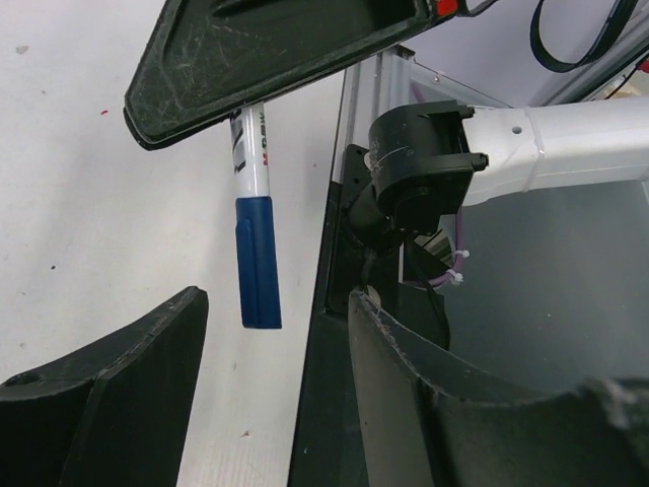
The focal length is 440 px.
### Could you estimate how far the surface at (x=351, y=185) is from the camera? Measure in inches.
18.2 in

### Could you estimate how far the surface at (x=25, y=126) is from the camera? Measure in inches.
14.0 in

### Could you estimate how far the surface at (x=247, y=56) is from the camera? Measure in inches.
4.4 in

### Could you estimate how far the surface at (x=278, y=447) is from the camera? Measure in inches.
12.9 in

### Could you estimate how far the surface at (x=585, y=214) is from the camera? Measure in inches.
24.3 in

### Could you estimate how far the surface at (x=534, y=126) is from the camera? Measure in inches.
13.0 in

